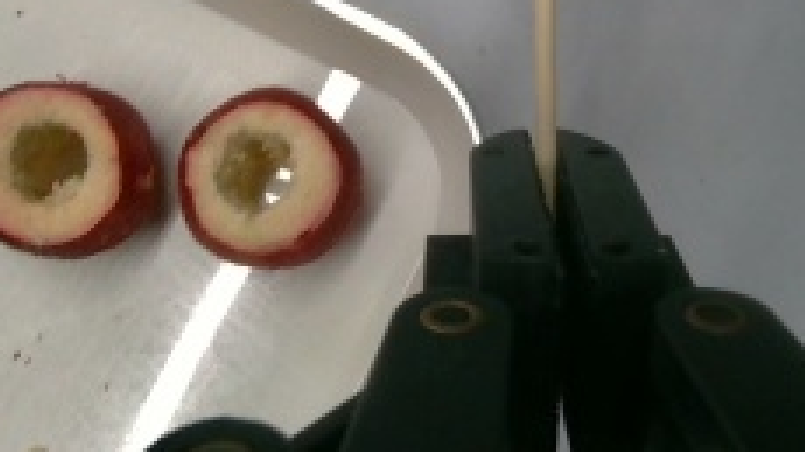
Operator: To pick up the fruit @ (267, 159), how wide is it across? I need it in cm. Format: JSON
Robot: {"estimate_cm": 2.7}
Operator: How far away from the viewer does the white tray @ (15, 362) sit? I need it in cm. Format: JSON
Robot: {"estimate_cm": 13.7}
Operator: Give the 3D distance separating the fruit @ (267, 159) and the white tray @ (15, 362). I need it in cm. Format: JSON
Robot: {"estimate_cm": 6.2}
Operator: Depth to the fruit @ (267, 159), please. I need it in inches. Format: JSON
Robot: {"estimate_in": 5.0}
